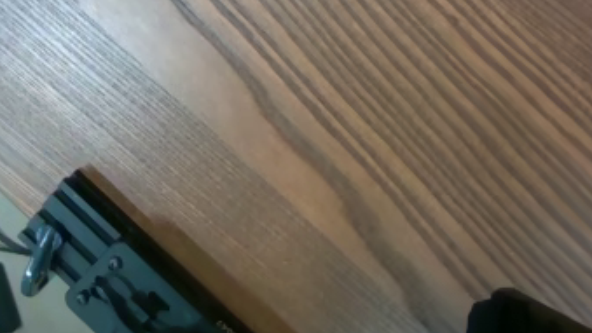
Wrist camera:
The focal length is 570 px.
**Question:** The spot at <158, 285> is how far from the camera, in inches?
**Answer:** 13

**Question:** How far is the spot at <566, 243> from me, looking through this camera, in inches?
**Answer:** 12

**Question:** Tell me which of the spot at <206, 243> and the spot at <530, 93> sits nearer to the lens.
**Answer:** spot at <530, 93>

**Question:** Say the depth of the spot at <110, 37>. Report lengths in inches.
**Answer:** 12

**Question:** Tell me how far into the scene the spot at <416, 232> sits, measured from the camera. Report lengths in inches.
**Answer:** 13

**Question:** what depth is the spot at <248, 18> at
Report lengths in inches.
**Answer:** 12

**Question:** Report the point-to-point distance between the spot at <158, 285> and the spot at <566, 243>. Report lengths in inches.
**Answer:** 9

